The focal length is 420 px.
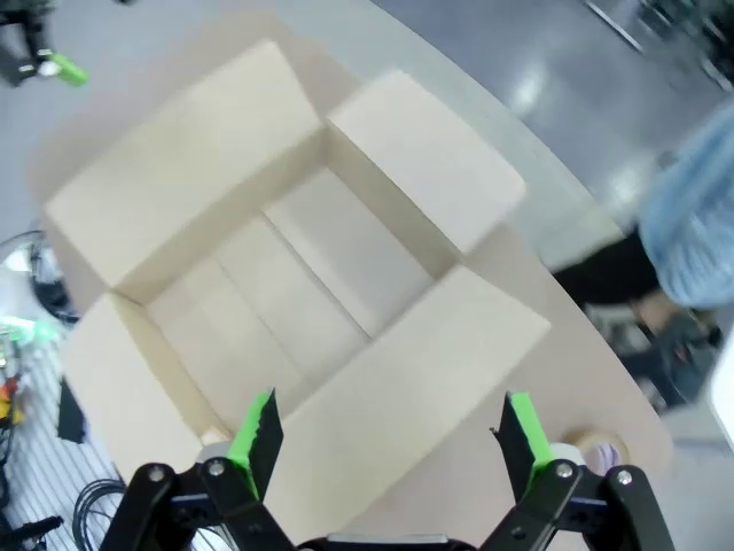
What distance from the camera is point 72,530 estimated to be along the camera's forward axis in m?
0.480

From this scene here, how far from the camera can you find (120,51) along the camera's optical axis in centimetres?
177.7

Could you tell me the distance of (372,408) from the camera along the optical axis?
41.5 centimetres

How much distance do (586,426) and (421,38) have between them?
1.907 metres

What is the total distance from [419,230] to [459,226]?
5.9 centimetres

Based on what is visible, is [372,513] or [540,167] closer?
[372,513]

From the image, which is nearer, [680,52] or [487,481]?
[487,481]

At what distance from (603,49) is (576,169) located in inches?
37.13

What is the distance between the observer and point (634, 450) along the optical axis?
0.454 metres

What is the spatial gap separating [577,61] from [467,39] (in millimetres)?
597

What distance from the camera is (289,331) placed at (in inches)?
21.12

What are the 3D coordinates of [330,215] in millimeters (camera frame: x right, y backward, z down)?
(-36, -578, -101)

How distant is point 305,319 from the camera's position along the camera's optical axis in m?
0.540

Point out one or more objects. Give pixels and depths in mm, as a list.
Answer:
- bare floor (476,57): 1732 mm

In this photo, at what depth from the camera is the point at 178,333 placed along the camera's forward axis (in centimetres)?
54.4

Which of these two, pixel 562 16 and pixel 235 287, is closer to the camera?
pixel 235 287

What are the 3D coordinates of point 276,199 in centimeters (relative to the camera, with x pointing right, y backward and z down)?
(-11.6, -59.0, -12.8)

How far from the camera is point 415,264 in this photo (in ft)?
1.811
